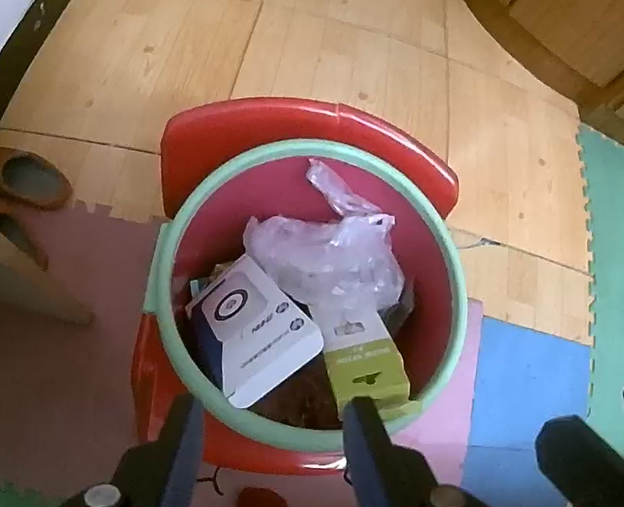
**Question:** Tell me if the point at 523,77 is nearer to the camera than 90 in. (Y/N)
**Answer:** Y

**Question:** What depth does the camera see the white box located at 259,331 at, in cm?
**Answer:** about 32.0 cm

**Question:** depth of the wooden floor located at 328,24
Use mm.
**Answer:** about 1087 mm

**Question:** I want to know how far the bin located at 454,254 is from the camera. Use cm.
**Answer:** about 37.8 cm

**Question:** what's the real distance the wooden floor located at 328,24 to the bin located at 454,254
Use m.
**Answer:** about 0.917 m

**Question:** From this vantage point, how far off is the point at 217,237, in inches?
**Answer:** about 17.1 in

